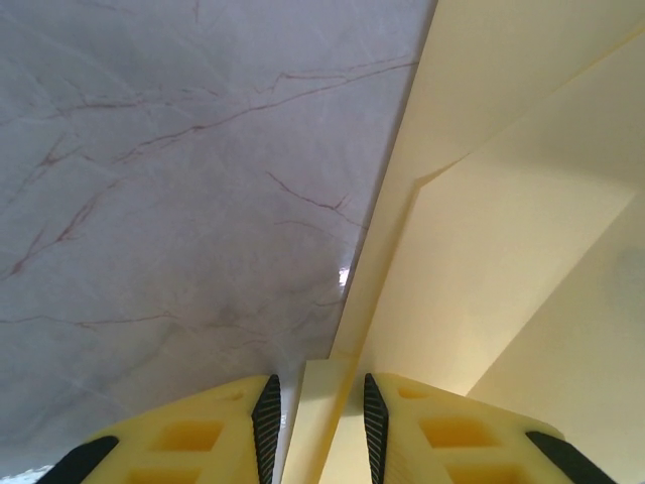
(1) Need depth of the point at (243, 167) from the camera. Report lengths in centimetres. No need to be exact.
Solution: 7 centimetres
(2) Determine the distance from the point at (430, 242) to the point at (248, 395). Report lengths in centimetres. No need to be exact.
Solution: 5 centimetres
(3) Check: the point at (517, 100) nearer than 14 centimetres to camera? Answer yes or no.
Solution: Yes
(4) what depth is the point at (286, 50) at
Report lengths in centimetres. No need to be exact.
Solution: 7 centimetres
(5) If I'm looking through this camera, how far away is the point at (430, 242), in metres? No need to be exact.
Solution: 0.09 metres
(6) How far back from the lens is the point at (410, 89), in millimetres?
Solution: 78 millimetres
